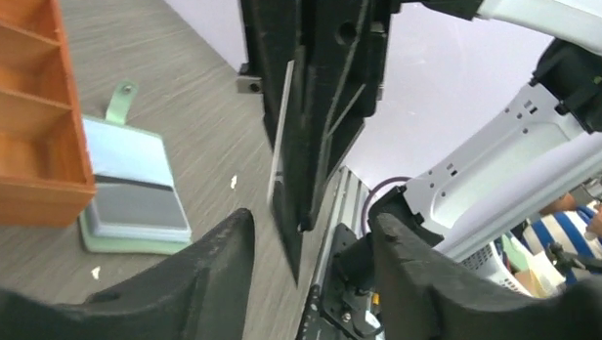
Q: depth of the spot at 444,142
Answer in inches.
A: 31.7
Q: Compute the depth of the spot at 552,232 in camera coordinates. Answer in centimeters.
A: 150.6
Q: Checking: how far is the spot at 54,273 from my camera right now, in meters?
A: 0.311
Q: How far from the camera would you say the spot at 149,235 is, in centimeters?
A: 37.8
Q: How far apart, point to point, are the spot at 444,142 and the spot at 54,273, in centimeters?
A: 68.3
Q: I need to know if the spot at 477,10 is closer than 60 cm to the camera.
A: Yes
